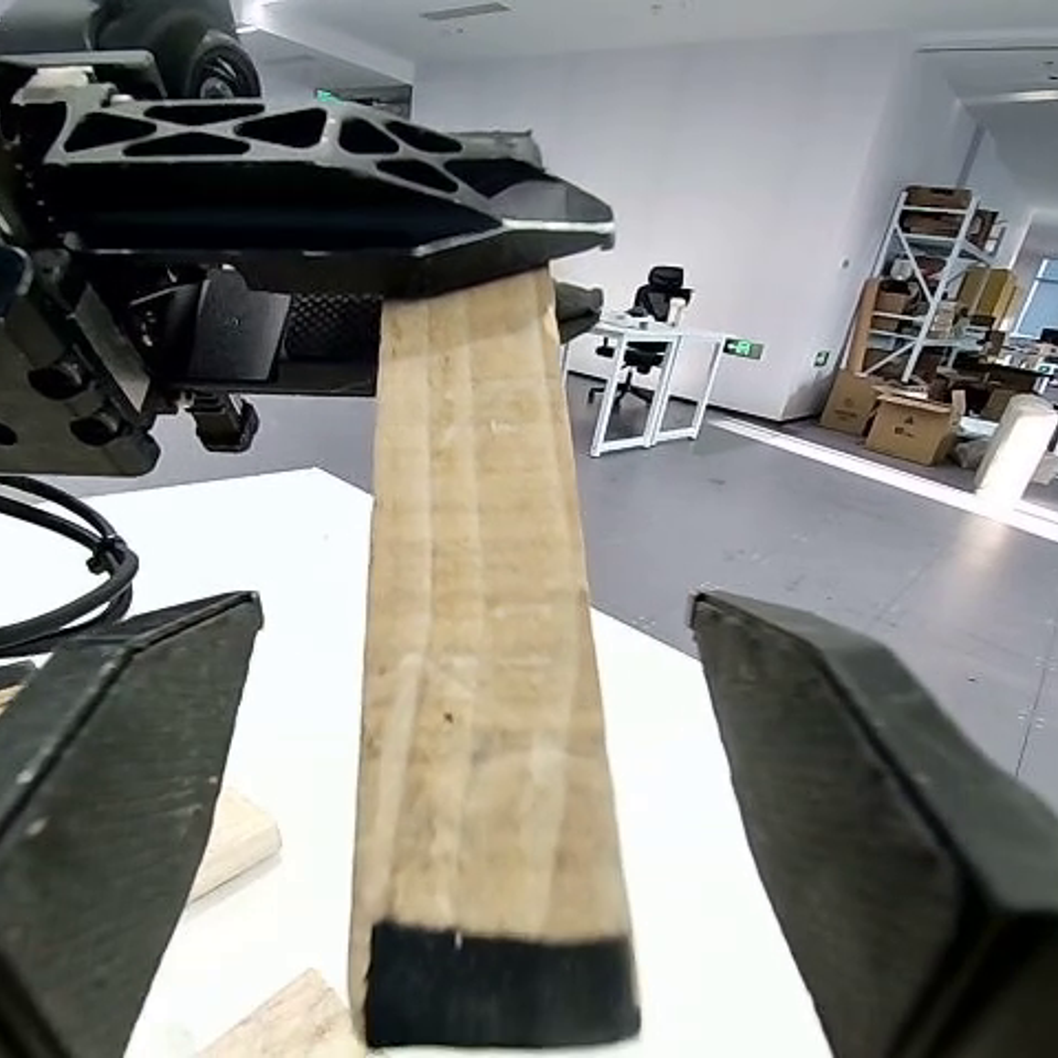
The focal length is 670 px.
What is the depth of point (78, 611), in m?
0.18
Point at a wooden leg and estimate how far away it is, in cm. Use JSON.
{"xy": [492, 924], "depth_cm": 6.7}
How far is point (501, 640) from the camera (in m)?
0.08
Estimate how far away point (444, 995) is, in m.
0.06
